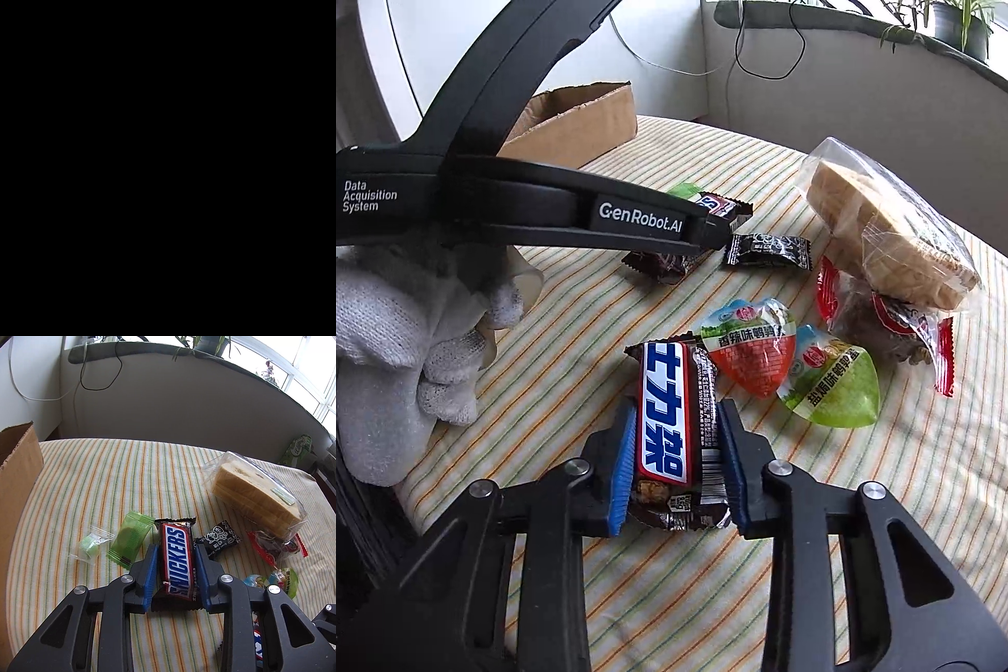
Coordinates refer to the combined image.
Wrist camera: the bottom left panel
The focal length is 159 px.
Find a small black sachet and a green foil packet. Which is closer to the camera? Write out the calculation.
Small black sachet: pixel (218, 540), depth ~ 14.0 cm
Green foil packet: pixel (130, 540), depth ~ 11.9 cm
Comparison: 11.9 < 14.0
Answer: green foil packet
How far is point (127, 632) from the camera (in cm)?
4.9
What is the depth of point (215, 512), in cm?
17.2
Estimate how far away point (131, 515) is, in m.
0.130
